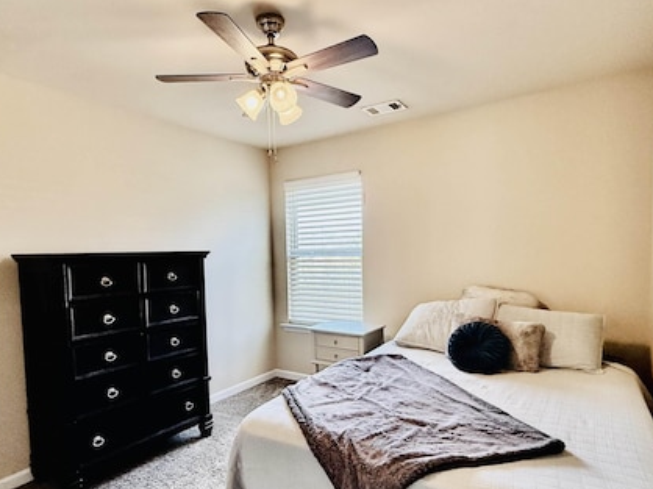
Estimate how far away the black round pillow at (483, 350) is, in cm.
237.1
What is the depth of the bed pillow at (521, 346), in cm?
238.1
